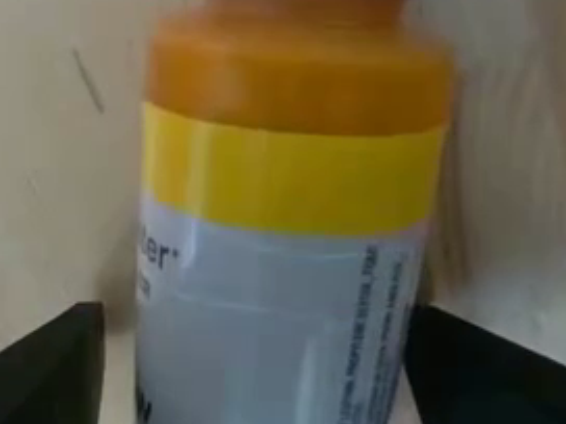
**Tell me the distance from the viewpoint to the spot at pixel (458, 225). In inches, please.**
3.9

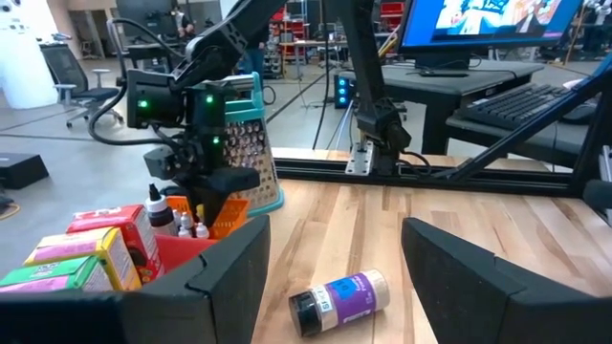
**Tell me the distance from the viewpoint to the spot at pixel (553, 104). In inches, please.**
20.8

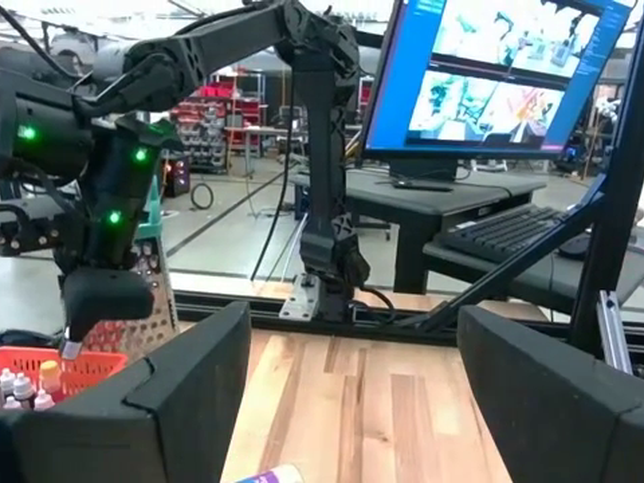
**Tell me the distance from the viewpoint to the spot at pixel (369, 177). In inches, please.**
46.7

